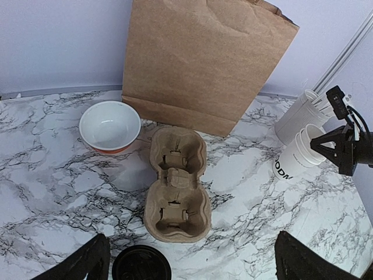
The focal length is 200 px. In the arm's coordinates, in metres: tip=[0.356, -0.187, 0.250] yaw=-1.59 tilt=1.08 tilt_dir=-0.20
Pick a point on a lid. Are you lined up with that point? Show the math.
Lid: pixel (141, 264)
Where the gripper would land, going straight down: (150, 258)
Offset right in the picture ≈ -0.012 m
Offset up in the picture ≈ -0.010 m
Picture right, in the arm's axes = (cos(yaw), sin(yaw)) = (cos(-1.59), sin(-1.59)) = (-0.019, -1.000)
Picture up, in the arm's axes = (-sin(yaw), cos(yaw)) = (1.000, -0.019)
Move = offset right × picture right + offset up × picture up = -0.012 × (-0.019, -1.000) + (-0.010) × (1.000, -0.019) = (-0.010, 0.012) m
Goal = tip + move = (0.356, -0.187) + (-0.010, 0.012) = (0.346, -0.175) m
Distance to move = √((-0.010)² + 0.012²) = 0.016 m
Lined up (within 0.02 m)? 0.016 < 0.02, so yes
